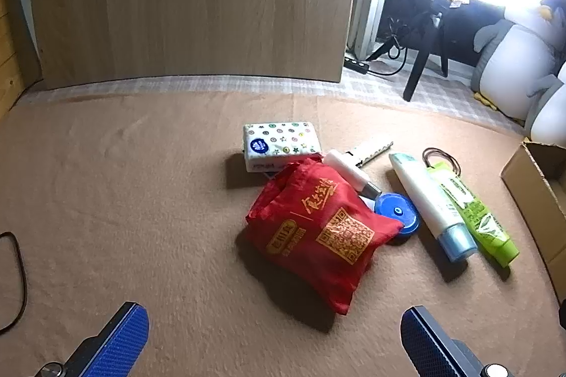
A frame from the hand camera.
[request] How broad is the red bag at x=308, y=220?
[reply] Probably around 11.6 cm.
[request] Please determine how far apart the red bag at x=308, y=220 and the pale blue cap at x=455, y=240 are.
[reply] That's roughly 14.9 cm.
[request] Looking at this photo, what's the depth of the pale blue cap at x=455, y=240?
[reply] The depth is 25.8 cm.
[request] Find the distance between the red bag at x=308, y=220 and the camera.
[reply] 24.1 cm from the camera.
